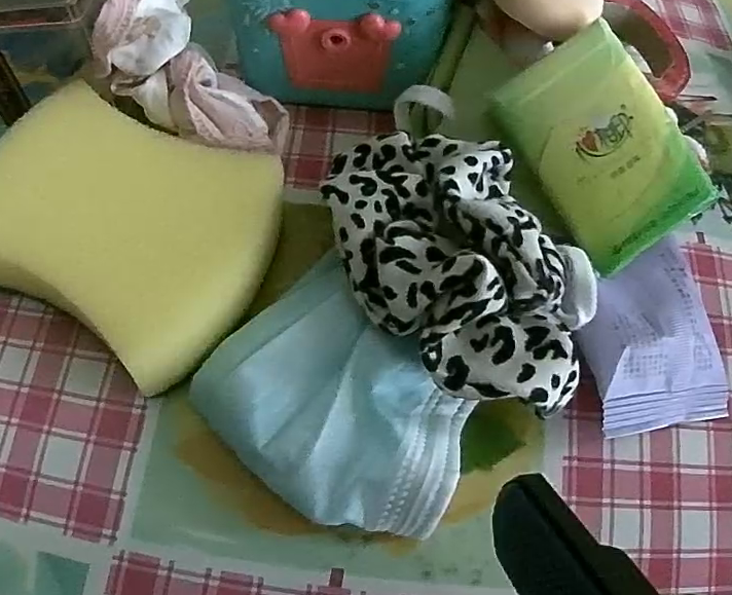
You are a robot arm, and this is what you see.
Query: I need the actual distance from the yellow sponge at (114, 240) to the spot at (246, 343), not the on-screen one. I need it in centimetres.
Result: 5 centimetres
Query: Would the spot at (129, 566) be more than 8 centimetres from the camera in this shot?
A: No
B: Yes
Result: B: Yes
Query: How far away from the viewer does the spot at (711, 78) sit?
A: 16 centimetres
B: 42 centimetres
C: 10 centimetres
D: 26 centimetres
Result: D: 26 centimetres
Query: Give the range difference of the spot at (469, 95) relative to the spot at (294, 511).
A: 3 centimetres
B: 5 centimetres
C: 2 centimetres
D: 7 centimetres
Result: A: 3 centimetres
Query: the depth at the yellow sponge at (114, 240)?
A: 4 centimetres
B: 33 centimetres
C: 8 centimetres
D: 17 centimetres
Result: D: 17 centimetres
